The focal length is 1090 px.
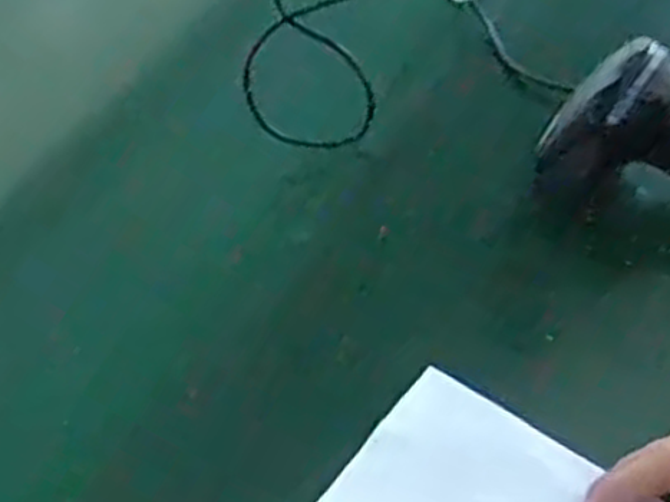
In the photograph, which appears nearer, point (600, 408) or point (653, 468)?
point (653, 468)

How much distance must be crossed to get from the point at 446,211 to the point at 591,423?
169 mm

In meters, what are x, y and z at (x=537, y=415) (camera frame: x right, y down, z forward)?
(0.130, 0.106, 0.688)

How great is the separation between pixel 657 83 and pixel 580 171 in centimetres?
6.5

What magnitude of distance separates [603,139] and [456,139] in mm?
93

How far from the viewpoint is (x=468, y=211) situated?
628 millimetres

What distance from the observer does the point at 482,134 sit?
60.8 cm

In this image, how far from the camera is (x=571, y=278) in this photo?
622mm

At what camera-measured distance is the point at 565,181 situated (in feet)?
1.902

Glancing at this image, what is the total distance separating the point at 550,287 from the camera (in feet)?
2.091

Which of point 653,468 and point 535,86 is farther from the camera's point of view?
point 535,86

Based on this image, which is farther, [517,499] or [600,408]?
[600,408]

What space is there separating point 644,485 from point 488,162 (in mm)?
234

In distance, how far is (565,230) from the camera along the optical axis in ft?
1.968

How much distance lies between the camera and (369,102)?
24.19 inches

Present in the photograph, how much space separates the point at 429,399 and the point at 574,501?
0.079 metres

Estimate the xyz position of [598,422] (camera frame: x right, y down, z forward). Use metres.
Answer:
(0.166, 0.108, 0.671)

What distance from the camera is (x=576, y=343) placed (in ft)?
2.129

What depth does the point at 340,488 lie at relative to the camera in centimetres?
46.3

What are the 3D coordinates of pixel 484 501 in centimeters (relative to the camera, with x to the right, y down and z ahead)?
(6.3, 10.6, 45.3)

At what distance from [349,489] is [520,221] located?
0.219 meters
